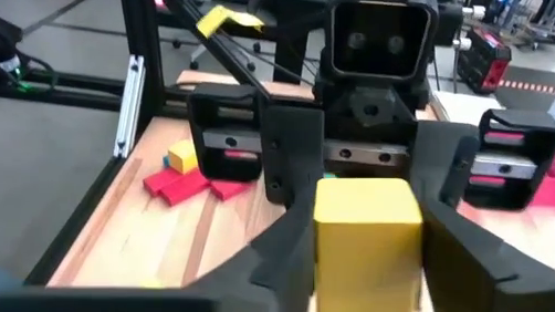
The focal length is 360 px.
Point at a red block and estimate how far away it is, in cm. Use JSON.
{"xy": [158, 180], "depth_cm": 47.2}
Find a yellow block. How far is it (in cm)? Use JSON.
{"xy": [367, 208], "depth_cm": 10.0}
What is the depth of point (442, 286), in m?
0.086
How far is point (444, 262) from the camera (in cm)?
8.4
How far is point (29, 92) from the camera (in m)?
0.572
